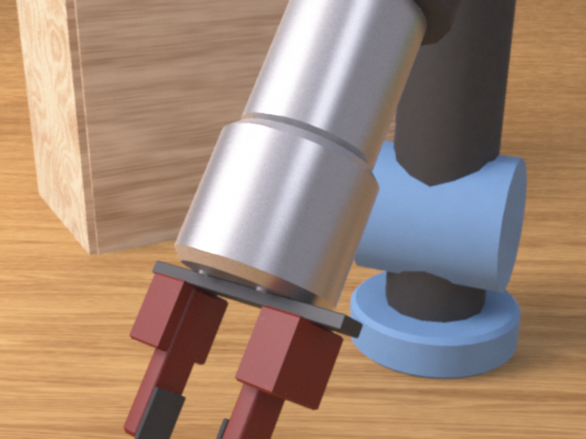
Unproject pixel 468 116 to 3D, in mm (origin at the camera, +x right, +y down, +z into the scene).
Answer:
(123, -72, 610)

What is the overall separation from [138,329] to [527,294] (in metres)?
0.50

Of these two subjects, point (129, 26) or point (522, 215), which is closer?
point (522, 215)

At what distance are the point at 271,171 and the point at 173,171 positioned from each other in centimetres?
56.3

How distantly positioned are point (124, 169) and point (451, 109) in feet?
1.21

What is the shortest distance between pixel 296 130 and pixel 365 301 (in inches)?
14.96

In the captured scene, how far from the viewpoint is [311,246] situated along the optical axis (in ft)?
1.07

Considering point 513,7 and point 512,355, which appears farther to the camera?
point 512,355

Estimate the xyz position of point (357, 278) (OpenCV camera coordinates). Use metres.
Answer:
(0.061, 0.055, 0.815)

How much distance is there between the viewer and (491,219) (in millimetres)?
605

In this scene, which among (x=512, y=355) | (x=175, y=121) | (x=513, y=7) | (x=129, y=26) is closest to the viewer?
(x=513, y=7)

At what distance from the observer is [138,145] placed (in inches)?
33.46

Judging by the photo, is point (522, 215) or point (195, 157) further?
point (195, 157)

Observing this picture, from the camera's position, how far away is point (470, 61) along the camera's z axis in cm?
59.9

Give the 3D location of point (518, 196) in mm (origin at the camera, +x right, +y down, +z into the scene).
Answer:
(170, -18, 654)

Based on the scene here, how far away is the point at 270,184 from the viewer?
32.5 cm

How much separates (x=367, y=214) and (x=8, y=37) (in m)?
1.88

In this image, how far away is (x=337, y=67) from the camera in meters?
0.34

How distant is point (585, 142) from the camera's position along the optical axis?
1230mm

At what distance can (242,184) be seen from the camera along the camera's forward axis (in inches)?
12.92

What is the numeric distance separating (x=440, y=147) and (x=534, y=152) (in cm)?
61.2

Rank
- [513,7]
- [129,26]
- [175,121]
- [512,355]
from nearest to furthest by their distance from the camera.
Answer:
[513,7] → [512,355] → [129,26] → [175,121]

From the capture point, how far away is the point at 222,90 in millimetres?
875
